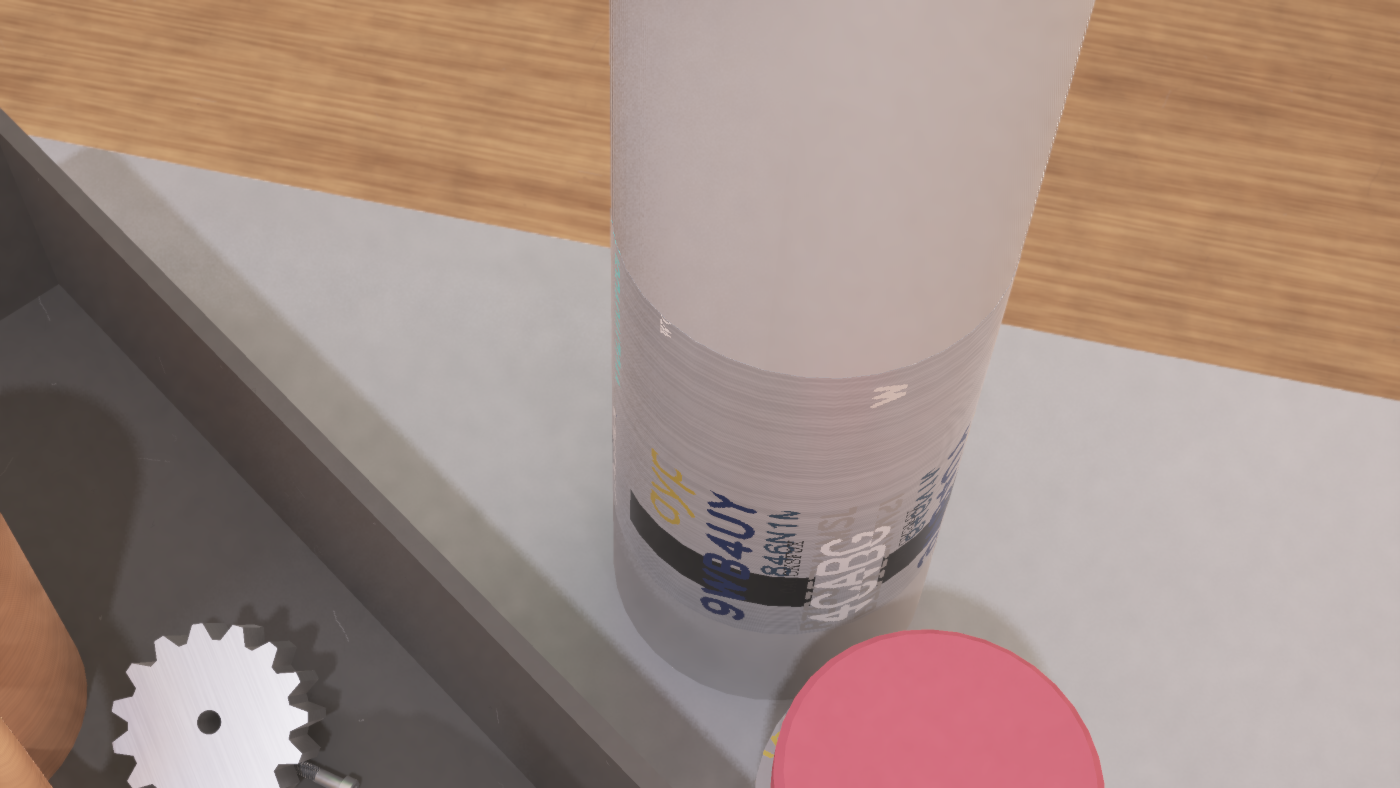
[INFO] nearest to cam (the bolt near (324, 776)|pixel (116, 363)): The bolt near (324, 776).
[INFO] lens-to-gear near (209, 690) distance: 45 cm.
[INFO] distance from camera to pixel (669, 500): 43 cm.
